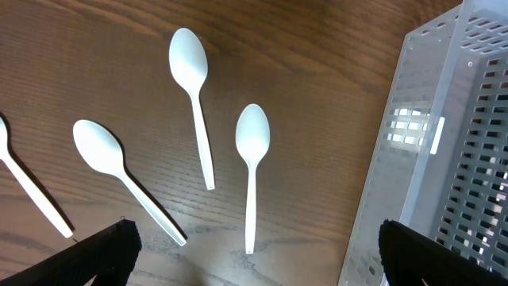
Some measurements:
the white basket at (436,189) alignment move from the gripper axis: 22.5 centimetres to the right / 11.8 centimetres down
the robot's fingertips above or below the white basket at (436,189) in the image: below
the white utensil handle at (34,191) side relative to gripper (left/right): left
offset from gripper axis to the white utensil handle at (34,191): 22.5 centimetres to the left / 8.6 centimetres down
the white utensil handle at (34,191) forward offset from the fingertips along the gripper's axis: 14.0 centimetres
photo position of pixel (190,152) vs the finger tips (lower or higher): higher
